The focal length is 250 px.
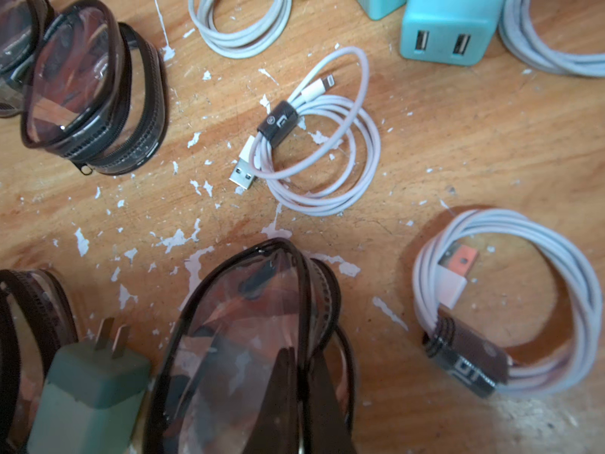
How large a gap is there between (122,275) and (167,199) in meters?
0.050

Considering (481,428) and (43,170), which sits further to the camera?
(43,170)

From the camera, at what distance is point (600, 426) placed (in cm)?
9.0

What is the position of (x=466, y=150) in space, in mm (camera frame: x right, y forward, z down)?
(77, 117, -34)

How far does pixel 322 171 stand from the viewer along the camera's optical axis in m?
0.134

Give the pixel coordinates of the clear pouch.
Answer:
(245, 314)

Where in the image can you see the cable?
(316, 150)

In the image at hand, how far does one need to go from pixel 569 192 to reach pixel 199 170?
18.2 cm

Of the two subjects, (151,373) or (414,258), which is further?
(151,373)

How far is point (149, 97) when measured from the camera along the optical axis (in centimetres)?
16.0

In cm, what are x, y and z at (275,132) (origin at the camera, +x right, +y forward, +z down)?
(-1.4, 13.7, -4.8)

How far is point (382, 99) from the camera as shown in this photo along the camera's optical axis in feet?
0.433

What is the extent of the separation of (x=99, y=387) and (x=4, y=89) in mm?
238

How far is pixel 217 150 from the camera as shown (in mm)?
154

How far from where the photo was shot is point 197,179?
0.154m

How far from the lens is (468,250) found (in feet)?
0.360

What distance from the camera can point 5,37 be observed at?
191 mm

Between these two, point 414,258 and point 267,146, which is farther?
point 267,146

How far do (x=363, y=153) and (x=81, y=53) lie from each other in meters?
0.189
